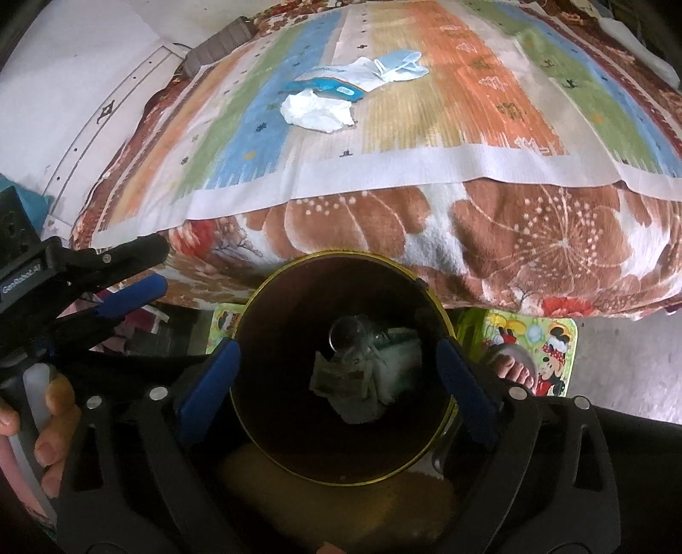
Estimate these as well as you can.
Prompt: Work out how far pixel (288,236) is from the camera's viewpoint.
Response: approximately 27.1 centimetres

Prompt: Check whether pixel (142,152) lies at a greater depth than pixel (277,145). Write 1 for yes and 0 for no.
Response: 1

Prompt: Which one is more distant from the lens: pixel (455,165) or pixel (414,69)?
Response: pixel (414,69)

